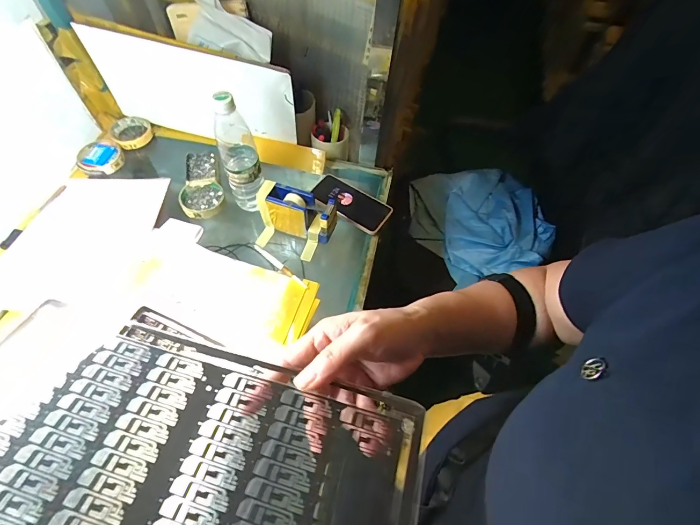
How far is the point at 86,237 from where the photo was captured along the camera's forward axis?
63.8cm

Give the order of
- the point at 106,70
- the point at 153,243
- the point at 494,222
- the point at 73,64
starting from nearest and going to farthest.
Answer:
the point at 153,243
the point at 73,64
the point at 106,70
the point at 494,222

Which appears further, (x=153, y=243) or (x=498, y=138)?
(x=498, y=138)

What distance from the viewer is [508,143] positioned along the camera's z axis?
123.5cm

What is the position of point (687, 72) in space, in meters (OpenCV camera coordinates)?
(0.768, -0.432, 0.798)

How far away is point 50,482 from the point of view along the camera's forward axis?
248 millimetres

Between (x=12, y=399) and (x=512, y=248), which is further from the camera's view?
(x=512, y=248)

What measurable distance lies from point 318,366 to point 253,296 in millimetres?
375

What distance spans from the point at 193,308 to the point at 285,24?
23.04 inches

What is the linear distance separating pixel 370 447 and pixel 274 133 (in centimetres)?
68.6

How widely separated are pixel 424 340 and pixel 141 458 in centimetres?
23.5

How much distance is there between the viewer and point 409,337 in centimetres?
27.7

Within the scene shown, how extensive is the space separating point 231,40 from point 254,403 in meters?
0.71

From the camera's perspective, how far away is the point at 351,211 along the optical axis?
0.70 metres

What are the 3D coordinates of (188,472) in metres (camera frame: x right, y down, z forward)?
(-0.118, 0.153, 0.257)

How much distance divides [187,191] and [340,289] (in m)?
0.38

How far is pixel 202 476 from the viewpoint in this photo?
25.5 cm

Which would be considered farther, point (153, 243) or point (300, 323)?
point (153, 243)

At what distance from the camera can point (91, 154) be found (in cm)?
74.3

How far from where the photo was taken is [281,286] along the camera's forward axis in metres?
0.60

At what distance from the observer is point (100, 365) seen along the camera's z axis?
0.985 feet

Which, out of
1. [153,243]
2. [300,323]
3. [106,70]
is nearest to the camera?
[300,323]

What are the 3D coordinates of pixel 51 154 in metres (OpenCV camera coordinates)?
(-0.641, -0.232, 0.753)
